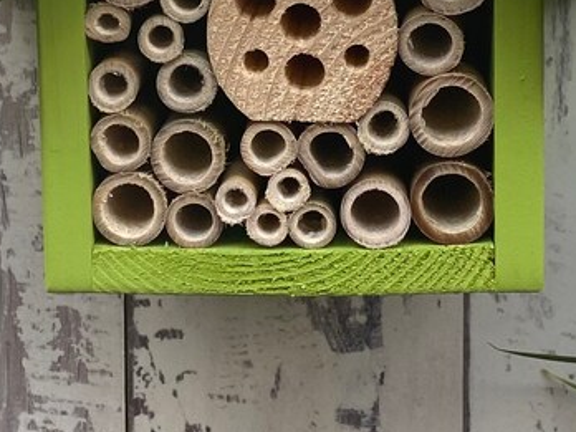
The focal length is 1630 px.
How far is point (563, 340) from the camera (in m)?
0.48
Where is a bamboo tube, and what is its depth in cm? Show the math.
Location: (451, 113)
Edge pixels: (429, 153), (474, 72)
Size in the image = √((474 − 429)² + (153 − 72)²) = 93 px
Real size ≈ 2.2 cm
Depth = focal length × real size / size in the image = 1630 × 2.2 / 93 = 38.6 cm
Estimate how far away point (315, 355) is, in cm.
48.2
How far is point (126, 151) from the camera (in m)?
0.39
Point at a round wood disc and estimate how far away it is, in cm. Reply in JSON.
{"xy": [302, 30], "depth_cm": 39.2}
